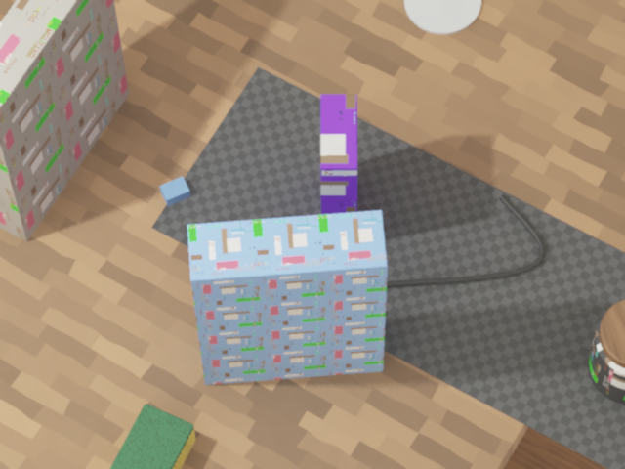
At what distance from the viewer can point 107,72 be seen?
2.616 metres

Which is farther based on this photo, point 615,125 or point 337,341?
point 615,125

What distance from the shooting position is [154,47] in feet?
8.978

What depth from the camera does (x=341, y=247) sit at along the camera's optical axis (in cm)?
233.8

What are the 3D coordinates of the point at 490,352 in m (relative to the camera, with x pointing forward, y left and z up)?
(2.580, -0.185, -0.122)

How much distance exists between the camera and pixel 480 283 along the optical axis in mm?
2612

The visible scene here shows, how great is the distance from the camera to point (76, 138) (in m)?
2.624

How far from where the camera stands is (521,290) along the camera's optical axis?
2.609m

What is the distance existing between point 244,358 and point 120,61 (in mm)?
359

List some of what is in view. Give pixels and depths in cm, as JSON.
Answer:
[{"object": "block", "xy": [175, 191], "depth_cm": 264.5}]

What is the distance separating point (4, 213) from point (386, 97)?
43.6cm

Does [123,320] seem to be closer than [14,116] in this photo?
No

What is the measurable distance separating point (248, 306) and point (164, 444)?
19.8cm

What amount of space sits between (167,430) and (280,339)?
0.151m

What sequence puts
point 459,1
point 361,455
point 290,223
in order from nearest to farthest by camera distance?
point 290,223 < point 361,455 < point 459,1

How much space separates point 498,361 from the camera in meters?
2.575

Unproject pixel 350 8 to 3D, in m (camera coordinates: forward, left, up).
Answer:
(2.755, -0.042, 0.250)

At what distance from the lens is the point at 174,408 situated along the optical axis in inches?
100.68
